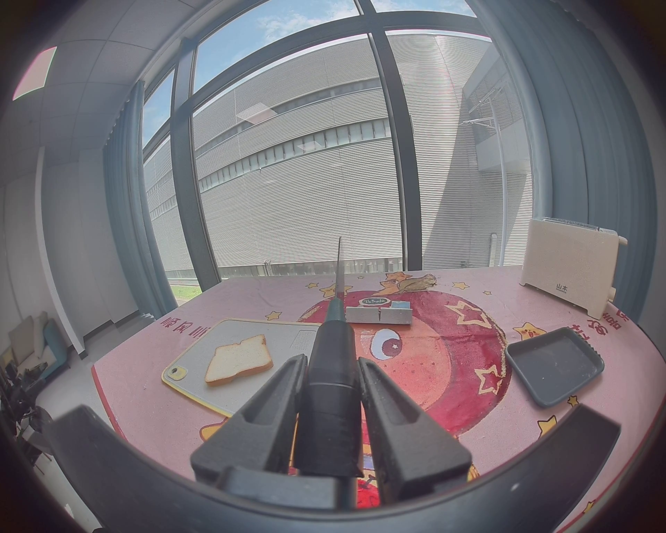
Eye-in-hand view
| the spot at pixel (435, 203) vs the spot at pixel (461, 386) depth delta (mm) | 573 |
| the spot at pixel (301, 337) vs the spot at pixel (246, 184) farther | spot at pixel (246, 184) |
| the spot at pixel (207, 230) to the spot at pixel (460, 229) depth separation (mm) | 483 |
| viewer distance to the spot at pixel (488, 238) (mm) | 699 |
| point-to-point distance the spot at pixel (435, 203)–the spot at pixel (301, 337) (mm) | 793 |
